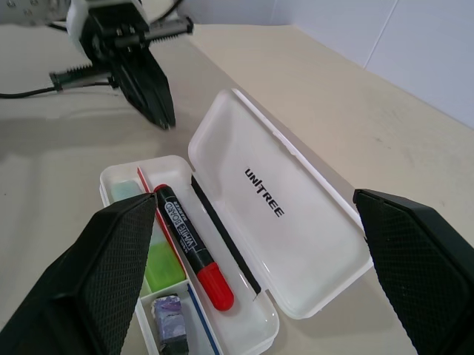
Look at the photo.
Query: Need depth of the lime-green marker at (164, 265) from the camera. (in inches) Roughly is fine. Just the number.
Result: 8
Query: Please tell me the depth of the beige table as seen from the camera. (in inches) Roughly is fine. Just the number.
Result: 20
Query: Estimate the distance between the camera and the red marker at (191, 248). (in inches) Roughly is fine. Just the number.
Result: 9
